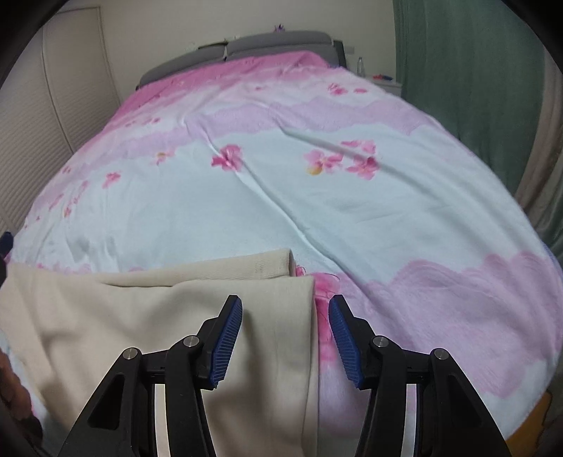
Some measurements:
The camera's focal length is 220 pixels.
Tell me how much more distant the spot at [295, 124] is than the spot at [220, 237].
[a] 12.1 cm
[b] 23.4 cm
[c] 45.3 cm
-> [a]
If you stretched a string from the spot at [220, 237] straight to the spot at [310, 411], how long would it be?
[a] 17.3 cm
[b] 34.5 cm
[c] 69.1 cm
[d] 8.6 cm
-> [a]
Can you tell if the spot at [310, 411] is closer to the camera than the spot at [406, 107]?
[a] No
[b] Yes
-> [b]
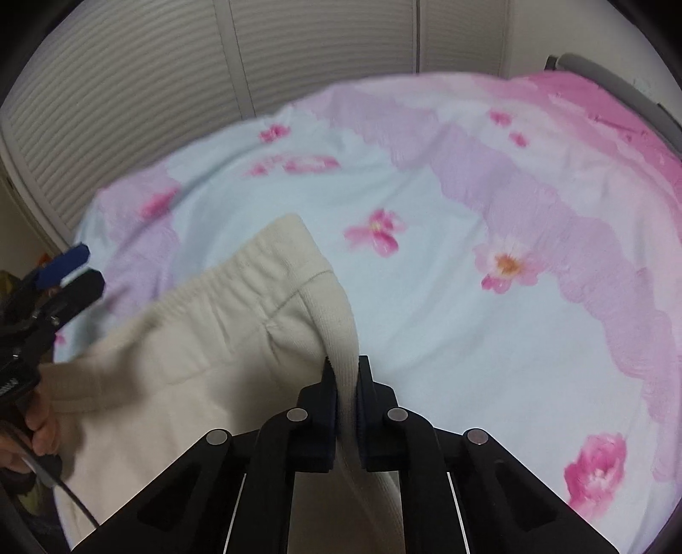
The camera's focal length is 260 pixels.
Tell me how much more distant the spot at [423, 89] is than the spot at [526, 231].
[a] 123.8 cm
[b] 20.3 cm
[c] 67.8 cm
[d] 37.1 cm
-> [b]
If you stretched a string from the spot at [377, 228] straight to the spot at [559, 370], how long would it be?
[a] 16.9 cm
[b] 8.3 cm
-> [a]
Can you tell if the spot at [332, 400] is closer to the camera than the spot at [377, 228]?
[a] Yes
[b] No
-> [a]
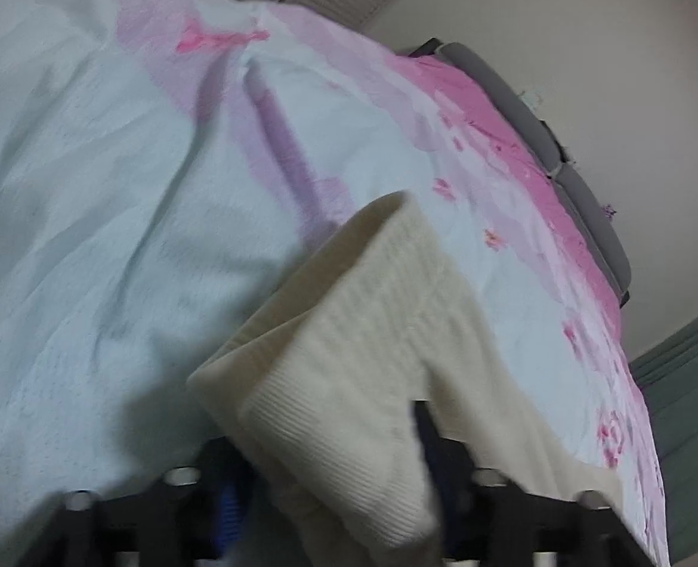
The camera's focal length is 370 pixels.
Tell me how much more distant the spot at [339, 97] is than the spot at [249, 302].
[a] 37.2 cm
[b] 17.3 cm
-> [b]
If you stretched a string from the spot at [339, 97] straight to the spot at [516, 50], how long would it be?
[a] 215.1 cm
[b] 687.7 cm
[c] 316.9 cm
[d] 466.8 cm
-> [a]
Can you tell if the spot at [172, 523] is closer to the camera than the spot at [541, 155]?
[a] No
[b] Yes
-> [b]
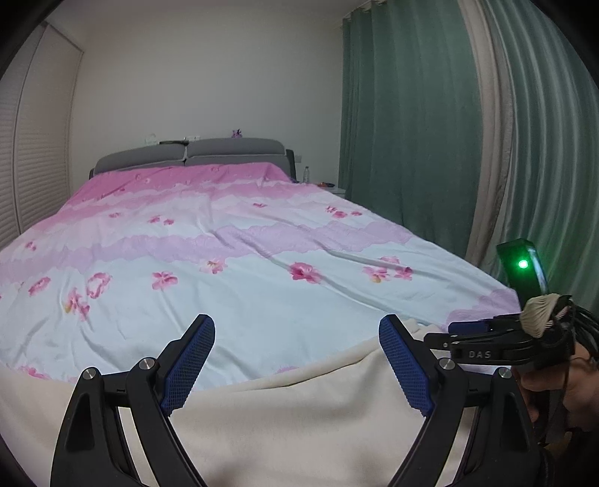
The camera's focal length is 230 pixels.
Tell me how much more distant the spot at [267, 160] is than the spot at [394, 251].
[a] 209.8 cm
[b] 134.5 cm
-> [b]
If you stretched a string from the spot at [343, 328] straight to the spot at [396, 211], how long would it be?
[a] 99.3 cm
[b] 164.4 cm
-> [b]
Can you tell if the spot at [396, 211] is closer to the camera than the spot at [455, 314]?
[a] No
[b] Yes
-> [a]
